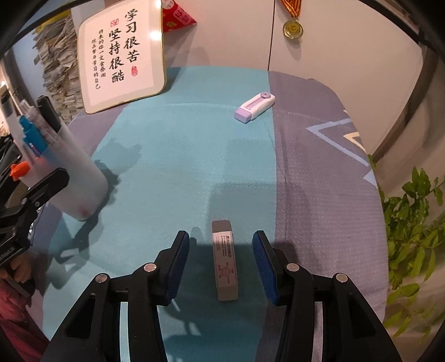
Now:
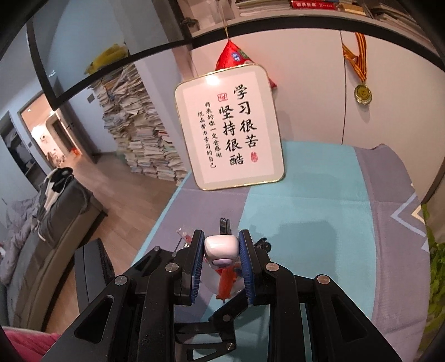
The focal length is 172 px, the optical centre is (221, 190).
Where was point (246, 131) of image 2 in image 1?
[129, 47]
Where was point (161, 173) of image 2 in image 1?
hidden
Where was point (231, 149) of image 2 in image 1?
[114, 67]
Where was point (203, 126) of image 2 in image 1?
[94, 51]
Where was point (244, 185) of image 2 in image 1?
[124, 102]
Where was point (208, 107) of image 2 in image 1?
[100, 34]
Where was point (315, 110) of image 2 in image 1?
[236, 44]
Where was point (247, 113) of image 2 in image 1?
[133, 31]
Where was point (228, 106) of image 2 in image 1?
[117, 29]
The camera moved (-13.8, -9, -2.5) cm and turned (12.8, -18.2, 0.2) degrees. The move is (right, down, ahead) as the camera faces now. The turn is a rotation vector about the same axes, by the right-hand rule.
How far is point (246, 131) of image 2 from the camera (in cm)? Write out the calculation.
In image 1: (129, 47)
Lens distortion: too large to triangulate
Depth by eye ~ 31.1 cm
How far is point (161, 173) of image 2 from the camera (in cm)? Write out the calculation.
In image 1: hidden, so can't triangulate
Depth by eye ~ 132.8 cm
